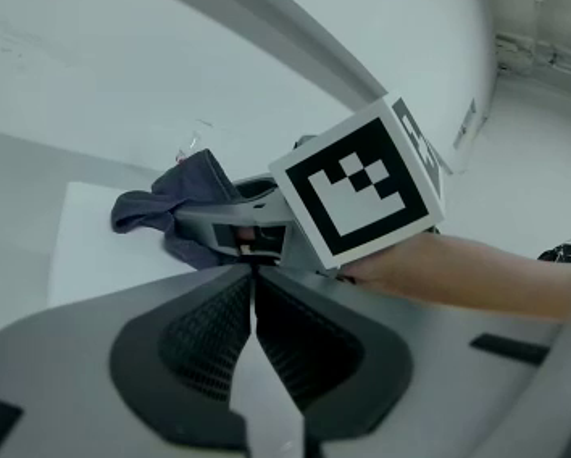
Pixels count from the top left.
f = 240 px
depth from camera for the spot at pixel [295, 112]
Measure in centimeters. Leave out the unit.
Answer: 100.6
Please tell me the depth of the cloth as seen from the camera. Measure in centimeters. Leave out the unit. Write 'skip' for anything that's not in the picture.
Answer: 19.1
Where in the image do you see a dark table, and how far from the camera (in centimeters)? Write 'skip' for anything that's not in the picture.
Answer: skip
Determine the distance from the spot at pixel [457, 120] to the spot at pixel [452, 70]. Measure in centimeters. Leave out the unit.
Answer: 76.9
